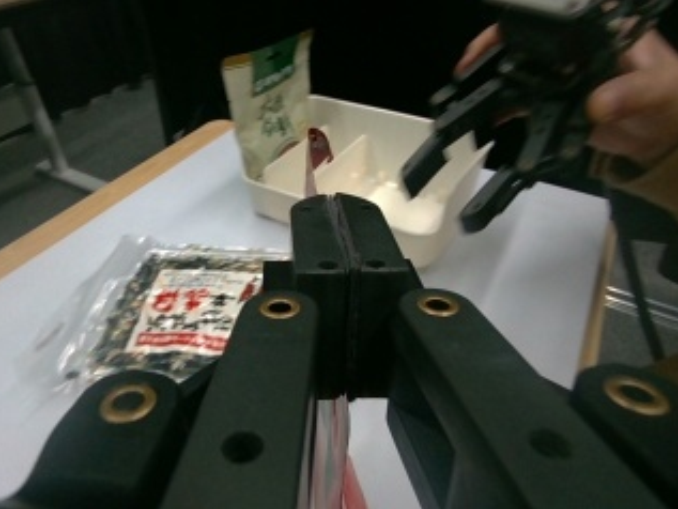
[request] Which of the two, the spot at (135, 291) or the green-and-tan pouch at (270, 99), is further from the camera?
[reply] green-and-tan pouch at (270, 99)
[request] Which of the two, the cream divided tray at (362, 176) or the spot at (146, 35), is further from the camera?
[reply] spot at (146, 35)
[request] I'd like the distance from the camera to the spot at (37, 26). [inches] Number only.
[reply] 78.9
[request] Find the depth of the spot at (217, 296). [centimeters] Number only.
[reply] 40.5
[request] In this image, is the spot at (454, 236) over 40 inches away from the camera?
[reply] no
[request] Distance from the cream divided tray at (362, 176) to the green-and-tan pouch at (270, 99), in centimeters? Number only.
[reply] 14.2
